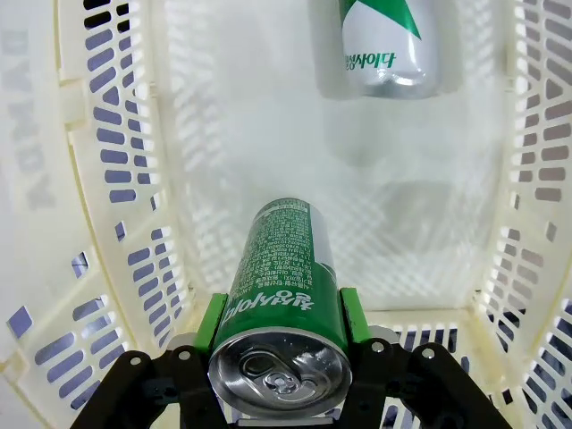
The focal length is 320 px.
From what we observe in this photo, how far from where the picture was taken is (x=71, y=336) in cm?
11.9

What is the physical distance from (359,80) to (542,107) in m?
0.106

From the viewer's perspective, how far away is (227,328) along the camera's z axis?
0.108m

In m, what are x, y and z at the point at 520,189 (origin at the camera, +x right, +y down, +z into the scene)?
(0.148, -0.019, 0.166)

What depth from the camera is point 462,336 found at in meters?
0.213

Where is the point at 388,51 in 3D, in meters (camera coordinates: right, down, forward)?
(0.046, -0.076, 0.128)

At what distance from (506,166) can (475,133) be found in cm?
3.2

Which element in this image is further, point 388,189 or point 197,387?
point 388,189

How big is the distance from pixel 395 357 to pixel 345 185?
0.129 meters

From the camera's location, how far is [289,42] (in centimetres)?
17.5

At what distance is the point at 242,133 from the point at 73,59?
115 mm

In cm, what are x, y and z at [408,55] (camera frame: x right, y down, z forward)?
(5.6, -7.4, 12.6)

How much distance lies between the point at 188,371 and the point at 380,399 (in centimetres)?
5.8

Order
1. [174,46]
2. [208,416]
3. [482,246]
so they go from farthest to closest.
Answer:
[482,246]
[174,46]
[208,416]

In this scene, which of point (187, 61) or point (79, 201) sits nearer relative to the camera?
point (79, 201)

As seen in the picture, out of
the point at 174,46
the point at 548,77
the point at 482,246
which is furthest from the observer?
the point at 482,246

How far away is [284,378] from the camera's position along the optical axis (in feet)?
0.347

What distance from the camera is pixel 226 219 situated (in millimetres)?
231

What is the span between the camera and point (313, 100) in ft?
0.620

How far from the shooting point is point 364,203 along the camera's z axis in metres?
0.213

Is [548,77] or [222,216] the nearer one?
[548,77]

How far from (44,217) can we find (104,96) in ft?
0.237

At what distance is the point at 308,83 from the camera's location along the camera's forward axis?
0.185 meters
